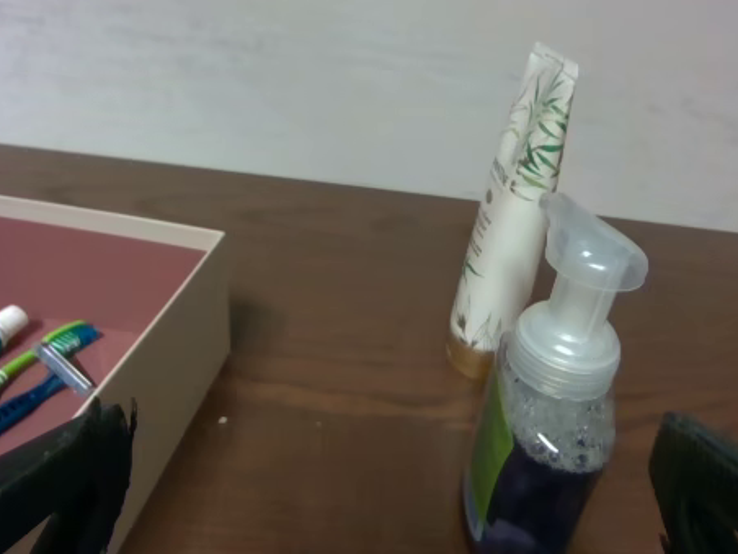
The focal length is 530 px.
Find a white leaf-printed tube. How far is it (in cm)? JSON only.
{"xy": [497, 278], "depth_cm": 31.9}
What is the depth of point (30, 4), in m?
0.522
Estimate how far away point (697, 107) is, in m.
0.548
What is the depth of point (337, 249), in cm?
48.8
